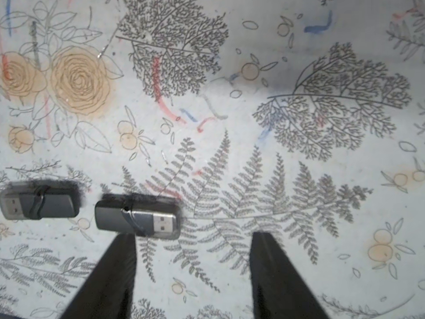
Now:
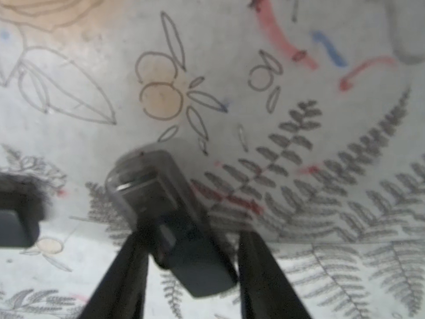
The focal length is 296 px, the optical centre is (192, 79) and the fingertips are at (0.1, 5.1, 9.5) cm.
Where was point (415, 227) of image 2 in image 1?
[262, 206]
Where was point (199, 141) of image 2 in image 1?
[146, 159]
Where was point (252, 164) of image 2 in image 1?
[171, 171]
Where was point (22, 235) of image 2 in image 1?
[71, 209]
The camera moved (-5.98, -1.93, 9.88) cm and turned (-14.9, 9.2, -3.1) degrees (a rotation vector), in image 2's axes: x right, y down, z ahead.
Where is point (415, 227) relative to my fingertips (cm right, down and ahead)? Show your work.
Same point in image 1: (262, 206)
Lens distortion: small
Corrected for the turn = (262, 206) rotated by (14.9, -9.2, 3.1) degrees = (206, 122)
Shift in x = 206 − 415 = -209 px
Pixels from centre = 206 − 192 = 14 px
Depth = (focal length × move right − pixels from centre × move ahead) / shift = (296 × (-5.98) − 14 × 9.88) / (-209) = (-1770.08 − 138.32) / (-209) = -1908.4 / (-209) = 9.1 cm
Right of the camera ≈ 6.9 cm
Down from the camera ≈ 4.3 cm
From the fingertips = (right, down, depth) − fingertips = (6.9, 4.3, 9.1) − (0.1, 5.1, 9.5) = (6.8, -0.8, -0.4) cm
Would closing now pinch that exact spot? no
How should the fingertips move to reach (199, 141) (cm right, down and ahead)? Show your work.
Same point in image 1: (146, 159)
Lens distortion: small
Corrected for the turn = (146, 159) rotated by (14.9, -9.2, 3.1) degrees = (96, 78)
Shift in x = 96 − 199 = -103 px
Pixels from centre = 96 − 192 = -96 px
Depth = (focal length × move right − pixels from centre × move ahead) / shift = (296 × (-5.98) − (-96) × 9.88) / (-103) = (-1770.08 − (-948.48)) / (-103) = -821.6 / (-103) = 8.0 cm
Right of the camera = (x − centre x) × depth / focal length = (199 − 192) × 8.0 / 296 = 0.2 cm
Down from the camera = (y − centre y) × depth / focal length = (141 − 79) × 8.0 / 296 = 1.7 cm
From the fingertips = (right, down, depth) − fingertips = (0.2, 1.7, 8.0) − (0.1, 5.1, 9.5) = (0.1, -3.4, -1.5) cm
Would closing now pinch that exact spot? no
